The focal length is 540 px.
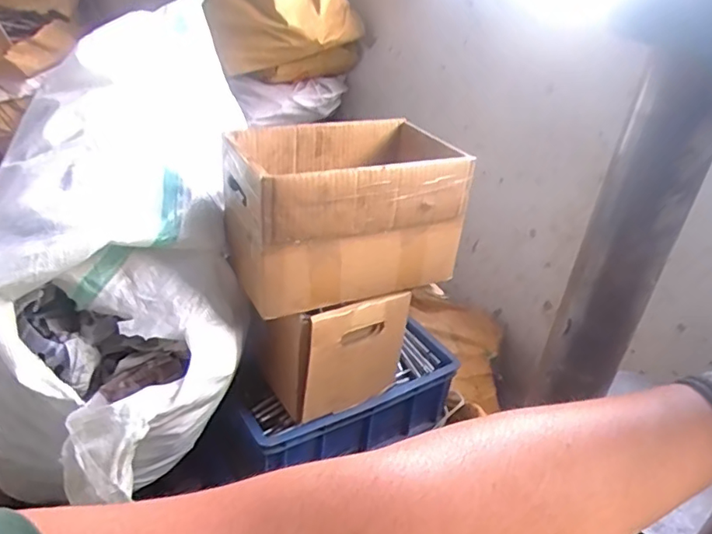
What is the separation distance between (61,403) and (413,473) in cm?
60.5

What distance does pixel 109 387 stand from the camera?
71.9cm

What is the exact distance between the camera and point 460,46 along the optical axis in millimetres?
1243

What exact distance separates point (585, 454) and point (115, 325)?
62.9 cm

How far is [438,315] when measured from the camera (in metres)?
1.27

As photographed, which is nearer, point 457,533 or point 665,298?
point 457,533

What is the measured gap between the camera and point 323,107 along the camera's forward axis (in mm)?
1457

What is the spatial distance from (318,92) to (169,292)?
90.1 centimetres

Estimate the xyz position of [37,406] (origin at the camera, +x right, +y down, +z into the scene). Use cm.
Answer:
(-41.7, 18.3, 72.6)

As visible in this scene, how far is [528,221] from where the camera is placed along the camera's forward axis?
3.869 ft

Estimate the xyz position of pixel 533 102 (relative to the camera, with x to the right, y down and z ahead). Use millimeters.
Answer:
(370, -341, 1125)

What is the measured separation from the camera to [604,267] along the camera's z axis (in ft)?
1.39

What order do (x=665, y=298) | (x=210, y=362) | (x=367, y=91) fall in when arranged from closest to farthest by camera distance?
(x=210, y=362) < (x=665, y=298) < (x=367, y=91)

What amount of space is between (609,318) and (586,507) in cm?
23.2

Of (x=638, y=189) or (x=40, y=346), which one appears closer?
(x=638, y=189)

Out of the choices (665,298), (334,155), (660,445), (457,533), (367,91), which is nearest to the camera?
(457,533)

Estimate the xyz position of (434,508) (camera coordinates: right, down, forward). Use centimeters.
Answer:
(3.1, 9.5, 21.3)

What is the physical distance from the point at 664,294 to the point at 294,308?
698mm

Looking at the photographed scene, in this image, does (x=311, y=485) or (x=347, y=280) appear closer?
(x=311, y=485)

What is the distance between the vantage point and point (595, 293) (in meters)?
0.44

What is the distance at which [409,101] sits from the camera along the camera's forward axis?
1.35 m

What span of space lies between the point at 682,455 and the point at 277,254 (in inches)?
19.33

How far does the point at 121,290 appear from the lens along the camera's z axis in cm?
69.9
